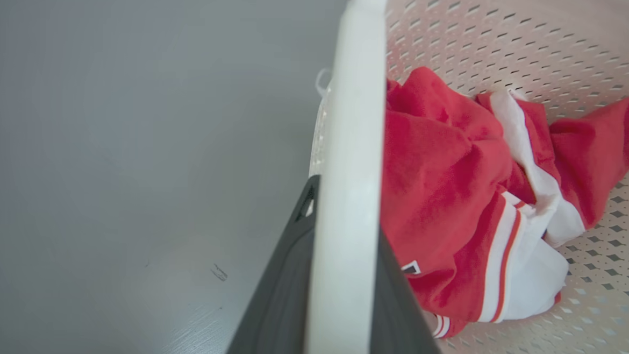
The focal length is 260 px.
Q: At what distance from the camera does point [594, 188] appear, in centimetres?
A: 18.1 centimetres from the camera.
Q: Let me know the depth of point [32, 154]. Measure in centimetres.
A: Roughly 30.7 centimetres from the viewpoint.
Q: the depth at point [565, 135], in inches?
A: Maybe 7.6 inches.
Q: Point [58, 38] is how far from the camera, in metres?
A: Looks like 0.323 metres.
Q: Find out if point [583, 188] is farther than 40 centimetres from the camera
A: No.
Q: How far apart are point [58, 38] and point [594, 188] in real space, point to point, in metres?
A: Estimated: 0.588 metres.
